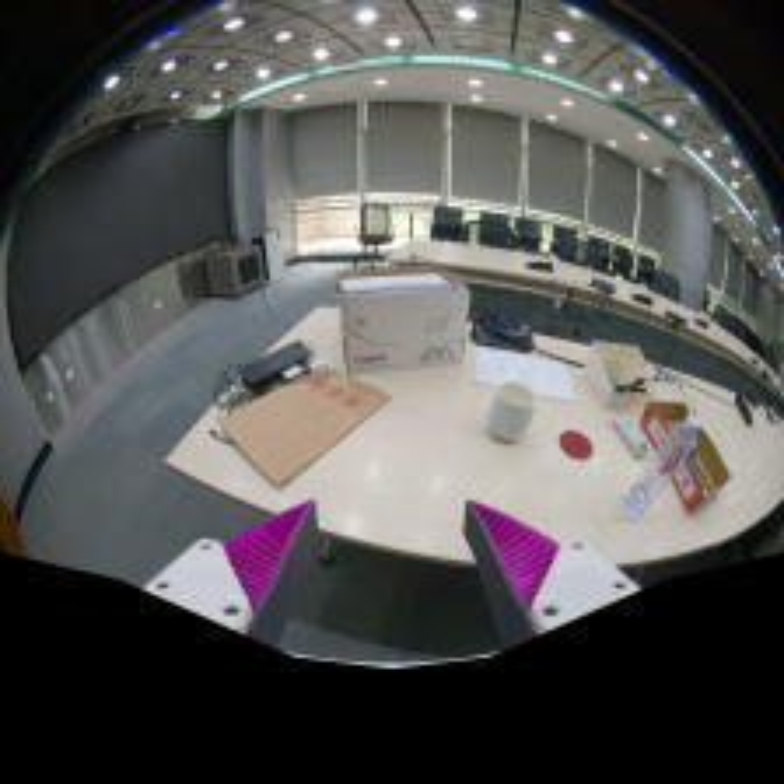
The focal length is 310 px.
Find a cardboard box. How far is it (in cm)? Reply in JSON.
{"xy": [404, 323], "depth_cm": 72.7}
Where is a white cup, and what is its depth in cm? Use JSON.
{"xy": [512, 407], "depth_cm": 55.3}
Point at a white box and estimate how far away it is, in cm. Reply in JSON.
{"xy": [607, 365], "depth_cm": 73.5}
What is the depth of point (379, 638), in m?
0.827
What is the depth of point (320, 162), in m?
4.068
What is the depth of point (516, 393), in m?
0.604
